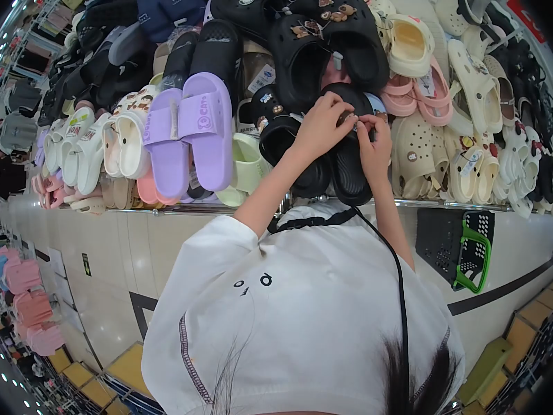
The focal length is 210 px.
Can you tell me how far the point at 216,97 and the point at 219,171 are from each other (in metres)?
0.15

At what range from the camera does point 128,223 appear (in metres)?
1.50

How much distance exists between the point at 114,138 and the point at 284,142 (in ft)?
1.71

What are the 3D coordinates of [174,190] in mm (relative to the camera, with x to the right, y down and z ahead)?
(-238, -40, 454)

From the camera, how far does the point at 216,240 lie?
303mm

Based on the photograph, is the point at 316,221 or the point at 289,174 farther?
the point at 316,221

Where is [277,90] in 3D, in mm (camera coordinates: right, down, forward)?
(5, -230, 374)

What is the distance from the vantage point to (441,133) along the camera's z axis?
44.0cm

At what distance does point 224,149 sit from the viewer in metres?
0.40

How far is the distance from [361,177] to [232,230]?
0.27m

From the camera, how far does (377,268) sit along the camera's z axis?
253 millimetres

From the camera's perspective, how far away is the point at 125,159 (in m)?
0.44

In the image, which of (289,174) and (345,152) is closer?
(289,174)

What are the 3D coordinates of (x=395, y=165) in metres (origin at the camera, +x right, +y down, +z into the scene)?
(0.320, -0.113, 0.498)

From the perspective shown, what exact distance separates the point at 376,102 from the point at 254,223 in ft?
1.20

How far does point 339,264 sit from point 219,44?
0.49 meters

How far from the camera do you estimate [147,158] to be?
44.2 centimetres

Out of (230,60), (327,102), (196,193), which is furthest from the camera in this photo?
(196,193)

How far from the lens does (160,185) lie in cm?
44.3

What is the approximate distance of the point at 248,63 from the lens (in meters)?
0.45

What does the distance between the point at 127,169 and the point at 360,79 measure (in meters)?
0.58

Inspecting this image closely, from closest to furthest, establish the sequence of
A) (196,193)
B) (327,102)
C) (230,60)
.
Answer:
(327,102), (230,60), (196,193)
